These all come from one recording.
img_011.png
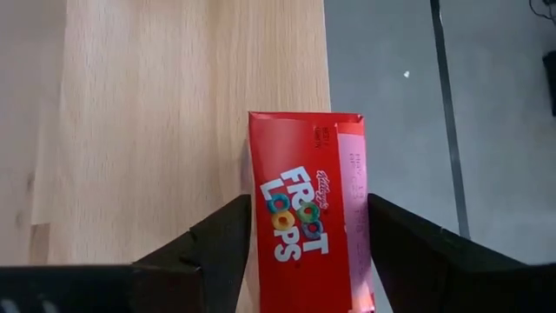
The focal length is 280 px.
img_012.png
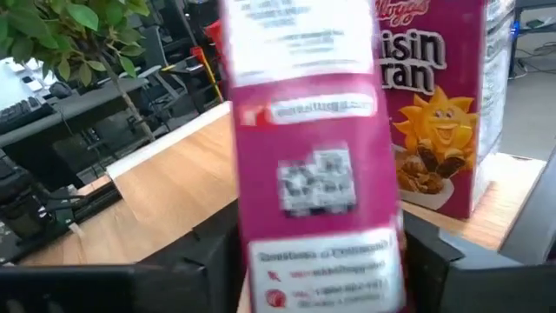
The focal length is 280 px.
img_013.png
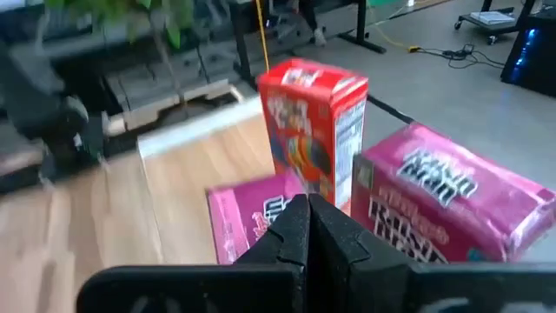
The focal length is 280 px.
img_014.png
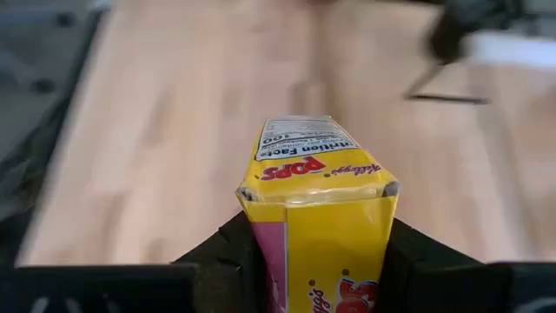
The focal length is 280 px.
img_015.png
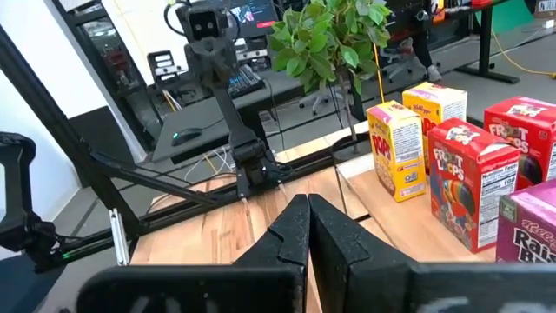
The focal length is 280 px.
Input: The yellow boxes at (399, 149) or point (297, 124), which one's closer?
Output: yellow boxes at (399, 149)
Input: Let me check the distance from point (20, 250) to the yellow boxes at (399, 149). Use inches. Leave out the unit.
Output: 36.7
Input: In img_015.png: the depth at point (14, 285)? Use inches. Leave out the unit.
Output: 49.5
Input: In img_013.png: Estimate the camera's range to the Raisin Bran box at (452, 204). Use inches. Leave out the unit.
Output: 4.1
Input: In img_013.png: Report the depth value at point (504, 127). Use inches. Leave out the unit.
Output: 71.7
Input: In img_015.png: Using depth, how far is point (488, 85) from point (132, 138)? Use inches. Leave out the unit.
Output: 159.1
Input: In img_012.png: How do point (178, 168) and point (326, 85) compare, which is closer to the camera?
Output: point (326, 85)
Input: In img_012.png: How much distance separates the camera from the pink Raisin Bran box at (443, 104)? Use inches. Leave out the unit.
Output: 4.8
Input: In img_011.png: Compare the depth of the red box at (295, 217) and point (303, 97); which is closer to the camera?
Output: red box at (295, 217)
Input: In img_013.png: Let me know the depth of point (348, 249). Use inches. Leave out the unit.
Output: 2.5
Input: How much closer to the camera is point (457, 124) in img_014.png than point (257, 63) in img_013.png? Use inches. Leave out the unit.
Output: 100.5
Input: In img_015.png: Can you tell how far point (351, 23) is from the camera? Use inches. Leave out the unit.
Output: 18.9
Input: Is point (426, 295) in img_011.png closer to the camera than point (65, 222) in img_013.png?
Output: yes
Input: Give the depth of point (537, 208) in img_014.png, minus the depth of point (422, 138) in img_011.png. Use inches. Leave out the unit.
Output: -43.6
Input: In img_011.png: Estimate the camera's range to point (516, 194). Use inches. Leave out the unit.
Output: 67.8
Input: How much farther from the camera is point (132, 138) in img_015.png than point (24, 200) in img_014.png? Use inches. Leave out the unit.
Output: 127.3
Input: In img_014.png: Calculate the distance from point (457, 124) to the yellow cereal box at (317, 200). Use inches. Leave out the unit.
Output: 19.7
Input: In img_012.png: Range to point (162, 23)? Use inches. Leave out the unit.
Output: 120.0
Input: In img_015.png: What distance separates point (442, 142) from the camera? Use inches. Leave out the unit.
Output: 11.3
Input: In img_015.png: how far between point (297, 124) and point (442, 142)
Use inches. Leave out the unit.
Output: 120.3
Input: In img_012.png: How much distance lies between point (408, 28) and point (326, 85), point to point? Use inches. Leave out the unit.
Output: 3.0
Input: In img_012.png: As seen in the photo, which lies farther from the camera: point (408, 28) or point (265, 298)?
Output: point (408, 28)
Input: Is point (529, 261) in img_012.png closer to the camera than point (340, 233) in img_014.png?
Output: no
